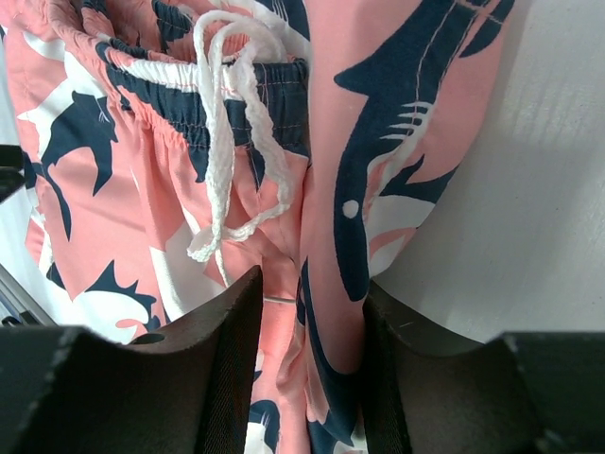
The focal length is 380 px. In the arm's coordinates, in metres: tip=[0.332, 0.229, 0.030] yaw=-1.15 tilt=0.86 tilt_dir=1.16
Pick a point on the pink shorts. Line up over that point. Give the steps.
Pink shorts: pixel (331, 158)
Where the gripper would land: (301, 268)
Gap right in the image ≈ 0.028 m
Gap up in the image ≈ 0.047 m
Image right, in the arm's axes = (cos(yaw), sin(yaw)) = (cos(-1.15), sin(-1.15)) = (0.408, -0.913)
Image up, in the arm's axes = (-sin(yaw), cos(yaw)) = (0.913, 0.408)
Move = gap right × image right + gap up × image up = 0.028 × (0.408, -0.913) + 0.047 × (0.913, 0.408) = (0.054, -0.006) m
Goal = tip + move = (0.332, 0.229) + (0.054, -0.006) = (0.386, 0.223) m
Distance to move = √(0.054² + (-0.006)²) = 0.054 m
Lined up before moving (within 0.02 m)? 0.054 ≥ 0.02, so no
